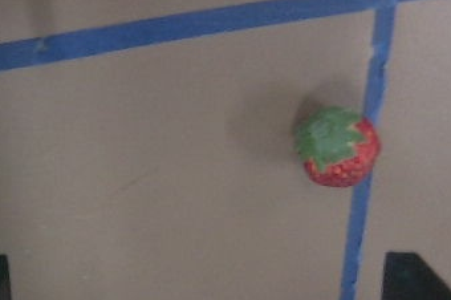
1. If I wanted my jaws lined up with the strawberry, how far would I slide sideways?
2.3 in right
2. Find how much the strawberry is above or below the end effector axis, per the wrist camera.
0.5 in up
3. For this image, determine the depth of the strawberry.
9.3 in
